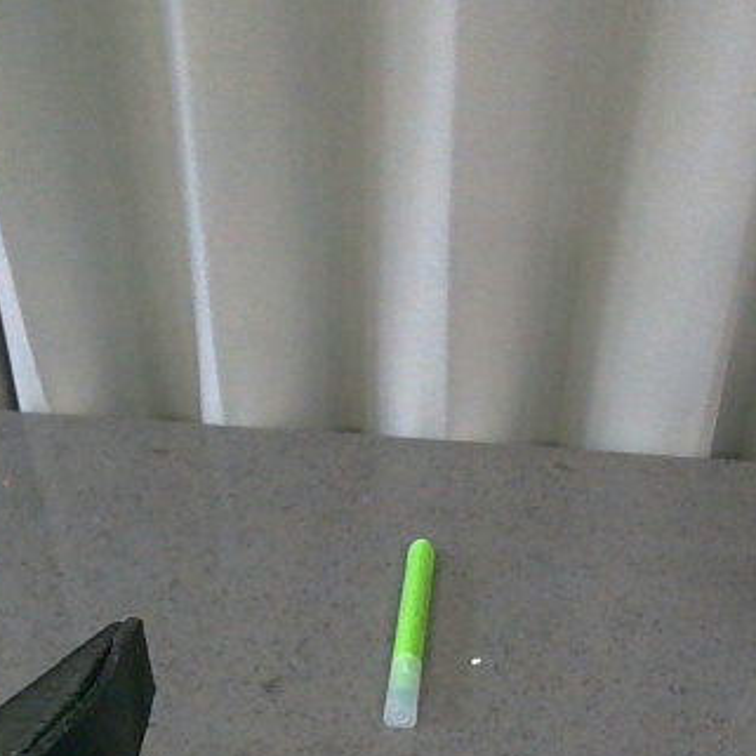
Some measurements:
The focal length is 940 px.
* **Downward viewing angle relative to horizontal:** 25 deg
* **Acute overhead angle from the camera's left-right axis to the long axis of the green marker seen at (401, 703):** 83 deg
